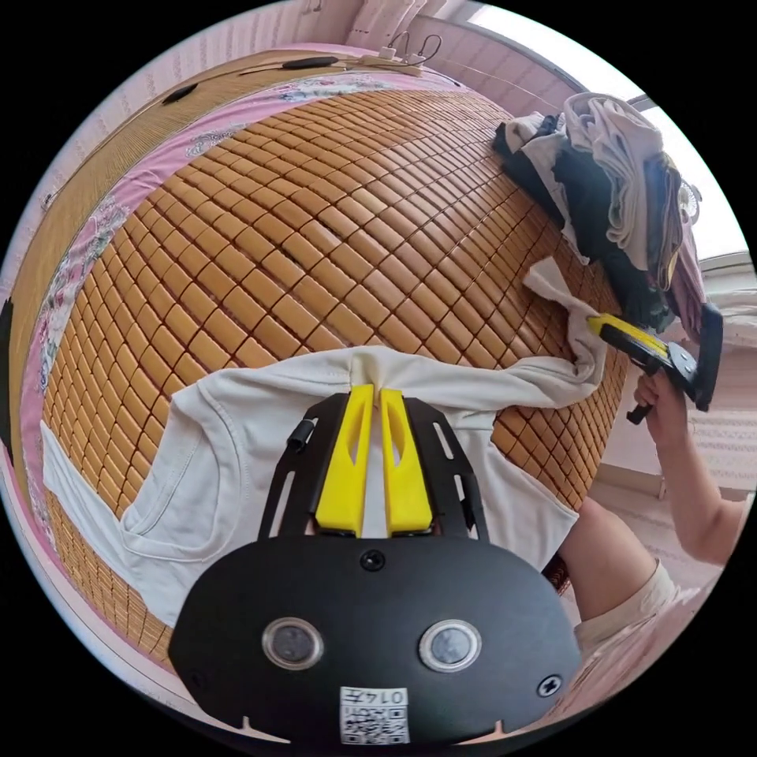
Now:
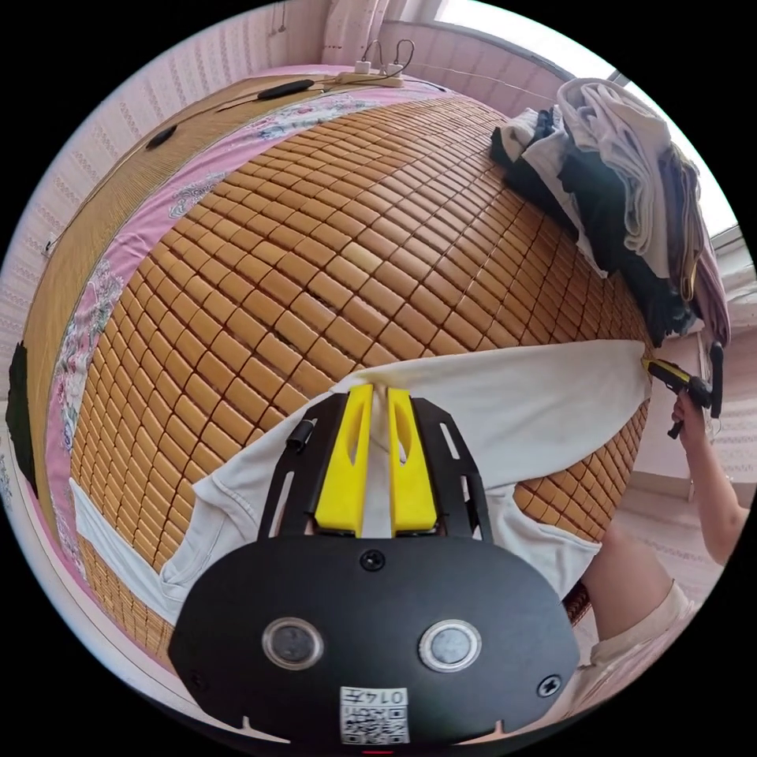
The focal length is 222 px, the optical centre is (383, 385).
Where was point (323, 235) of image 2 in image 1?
[337, 179]
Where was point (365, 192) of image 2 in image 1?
[377, 154]
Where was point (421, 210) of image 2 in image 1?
[425, 175]
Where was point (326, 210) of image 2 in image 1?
[341, 161]
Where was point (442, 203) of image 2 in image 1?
[444, 174]
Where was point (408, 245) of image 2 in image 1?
[410, 199]
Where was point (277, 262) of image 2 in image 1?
[291, 195]
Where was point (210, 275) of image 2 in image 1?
[223, 201]
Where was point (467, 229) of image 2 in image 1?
[464, 197]
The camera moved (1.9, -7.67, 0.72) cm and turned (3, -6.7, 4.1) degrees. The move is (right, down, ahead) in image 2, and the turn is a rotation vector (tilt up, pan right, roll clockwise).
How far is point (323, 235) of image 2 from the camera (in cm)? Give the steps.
Match in image 1: (337, 179)
Lens distortion: too large to triangulate
Depth by eye ~ 23.6 cm
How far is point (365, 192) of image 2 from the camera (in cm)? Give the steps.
Match in image 1: (377, 154)
Lens distortion: too large to triangulate
Depth by eye ~ 25.0 cm
